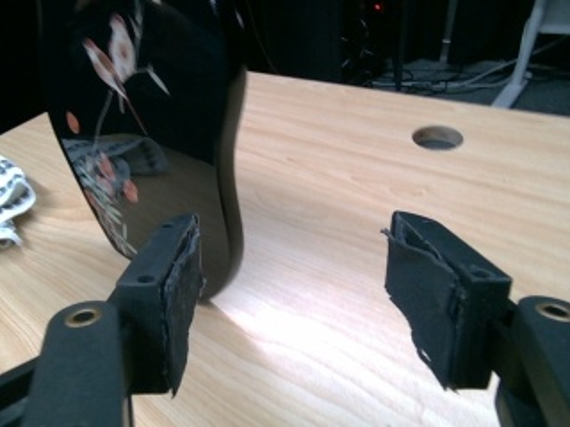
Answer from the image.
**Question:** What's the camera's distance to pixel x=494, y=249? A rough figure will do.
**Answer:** Somewhere near 29cm.

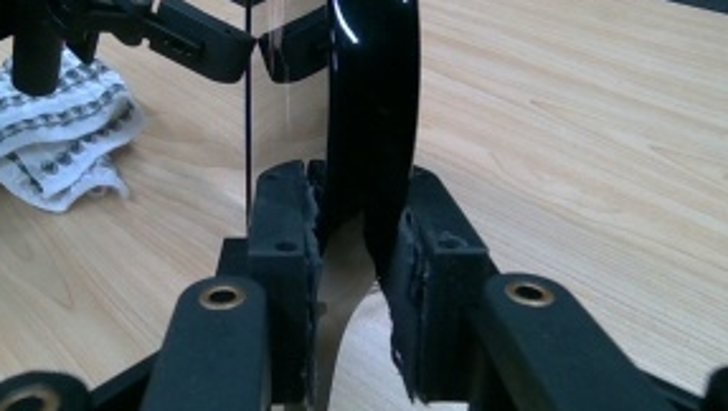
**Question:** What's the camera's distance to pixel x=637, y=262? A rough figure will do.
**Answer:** Somewhere near 29cm.

